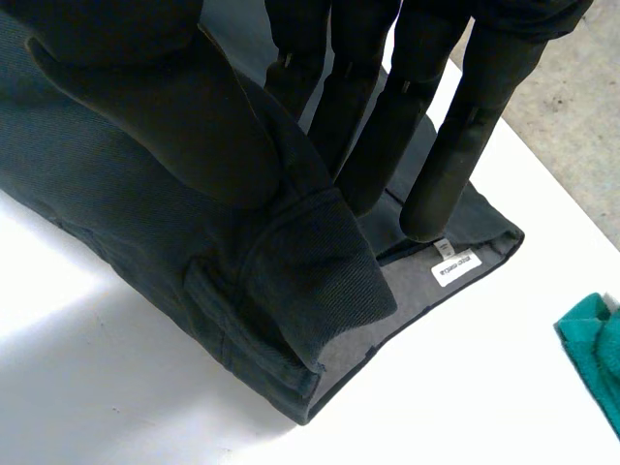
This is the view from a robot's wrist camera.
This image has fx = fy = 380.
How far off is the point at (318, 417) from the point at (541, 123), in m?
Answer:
0.647 meters
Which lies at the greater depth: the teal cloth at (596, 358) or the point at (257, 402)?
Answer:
The teal cloth at (596, 358)
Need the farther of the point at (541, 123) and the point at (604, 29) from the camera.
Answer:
The point at (541, 123)
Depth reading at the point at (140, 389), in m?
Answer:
0.153 meters
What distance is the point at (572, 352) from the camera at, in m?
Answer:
0.337 meters
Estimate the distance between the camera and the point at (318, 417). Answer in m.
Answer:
0.188 meters
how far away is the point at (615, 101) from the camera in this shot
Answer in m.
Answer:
0.563 meters
